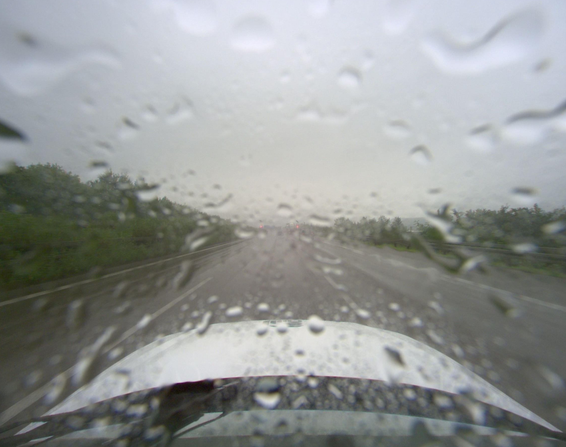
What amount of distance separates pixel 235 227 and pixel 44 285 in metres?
33.5

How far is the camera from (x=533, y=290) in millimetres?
5980

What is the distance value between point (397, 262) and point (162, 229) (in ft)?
42.4

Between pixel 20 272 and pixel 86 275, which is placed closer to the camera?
pixel 20 272

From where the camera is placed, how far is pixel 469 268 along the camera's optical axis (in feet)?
30.8

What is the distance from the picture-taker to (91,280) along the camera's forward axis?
7442 mm

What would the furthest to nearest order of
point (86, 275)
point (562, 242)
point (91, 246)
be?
point (562, 242) > point (91, 246) > point (86, 275)

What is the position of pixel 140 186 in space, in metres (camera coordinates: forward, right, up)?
(47.75, -28.36, 7.24)

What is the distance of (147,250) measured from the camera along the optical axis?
1227 centimetres

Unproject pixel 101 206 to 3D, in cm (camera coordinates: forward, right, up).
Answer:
(3821, -2896, 261)

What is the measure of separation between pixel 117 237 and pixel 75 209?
1199 inches

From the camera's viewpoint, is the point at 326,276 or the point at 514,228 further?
the point at 514,228

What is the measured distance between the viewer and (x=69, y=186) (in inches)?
1305

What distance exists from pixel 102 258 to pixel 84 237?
105 centimetres

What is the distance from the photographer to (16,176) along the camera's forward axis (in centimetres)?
2620

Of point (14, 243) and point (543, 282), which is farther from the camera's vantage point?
point (543, 282)

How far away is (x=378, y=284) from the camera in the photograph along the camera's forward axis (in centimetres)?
678

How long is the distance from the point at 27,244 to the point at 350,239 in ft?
101

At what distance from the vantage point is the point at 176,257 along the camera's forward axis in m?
13.7

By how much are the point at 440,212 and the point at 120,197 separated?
161 ft

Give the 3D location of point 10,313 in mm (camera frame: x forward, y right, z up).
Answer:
(5971, -6902, -2257)

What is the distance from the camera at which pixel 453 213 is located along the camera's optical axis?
24766 mm

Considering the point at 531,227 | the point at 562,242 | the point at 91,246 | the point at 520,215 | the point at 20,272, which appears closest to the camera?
the point at 20,272
